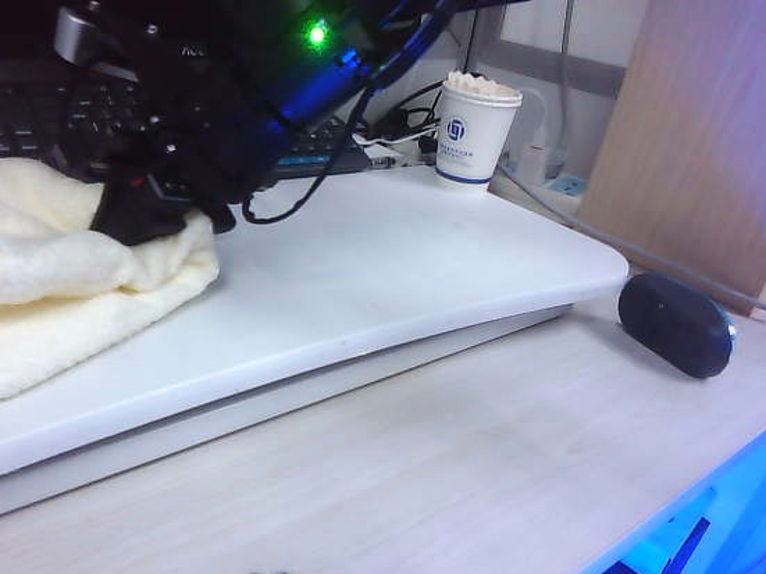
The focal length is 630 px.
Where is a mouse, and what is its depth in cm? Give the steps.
Location: (666, 316)
Edges: (656, 353), (699, 291)
Span in the image = √((699 - 656)² + (353 - 291)²) = 75 px
Physical span ≈ 5.5 cm
Distance from the camera = focal length × physical span / span in the image = 630 × 5.5 / 75 = 46.2 cm
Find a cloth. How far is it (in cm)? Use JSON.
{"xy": [3, 292], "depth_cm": 27.2}
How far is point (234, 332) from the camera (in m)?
0.345
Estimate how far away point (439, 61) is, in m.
0.878
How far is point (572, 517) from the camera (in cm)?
33.6
